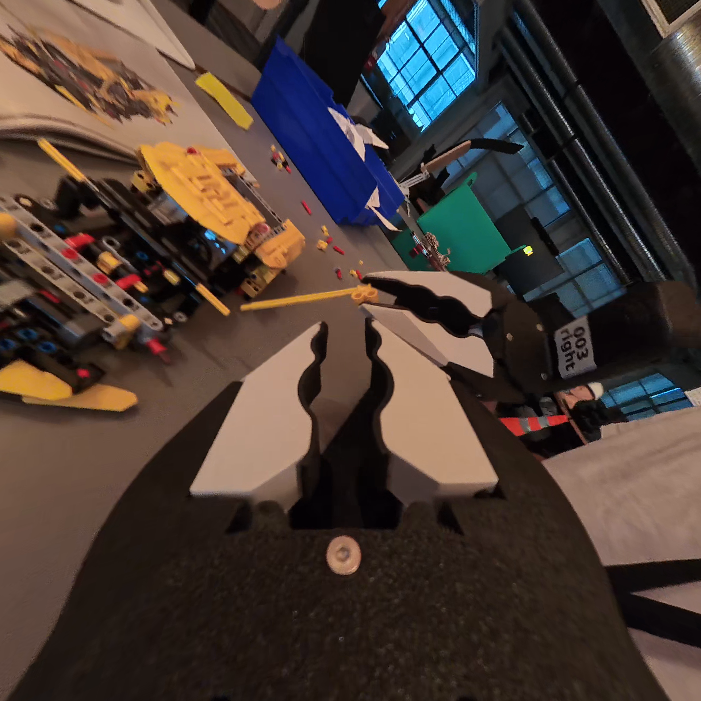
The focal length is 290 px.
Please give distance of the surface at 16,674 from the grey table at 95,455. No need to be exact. Around 70 mm.
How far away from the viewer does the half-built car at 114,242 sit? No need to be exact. Roughly 165 mm from the viewpoint.
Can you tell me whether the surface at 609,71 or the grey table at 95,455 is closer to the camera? The grey table at 95,455 is closest.
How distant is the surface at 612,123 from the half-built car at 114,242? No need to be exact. Approximately 5862 mm.
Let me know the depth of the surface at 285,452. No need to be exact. It's roughly 71 mm from the lens.
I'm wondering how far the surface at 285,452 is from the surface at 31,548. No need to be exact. 119 mm
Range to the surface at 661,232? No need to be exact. 3979 mm or so.
